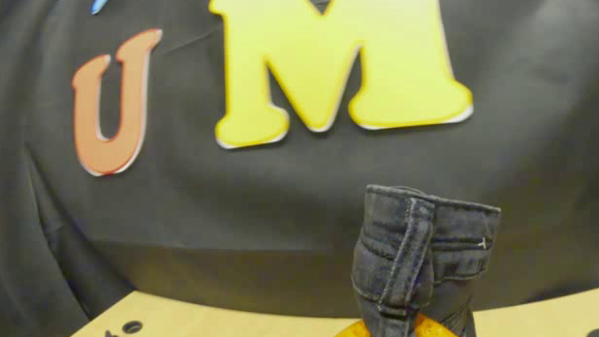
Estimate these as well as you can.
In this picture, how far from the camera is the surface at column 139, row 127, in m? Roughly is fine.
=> ~0.48 meters
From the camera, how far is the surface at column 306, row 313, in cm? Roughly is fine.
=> ~49 centimeters
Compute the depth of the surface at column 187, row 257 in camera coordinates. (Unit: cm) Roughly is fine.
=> ~51 centimeters
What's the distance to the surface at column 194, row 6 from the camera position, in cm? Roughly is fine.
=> ~42 centimeters
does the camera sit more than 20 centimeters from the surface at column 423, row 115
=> Yep
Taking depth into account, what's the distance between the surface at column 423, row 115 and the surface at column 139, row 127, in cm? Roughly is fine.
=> ~45 centimeters
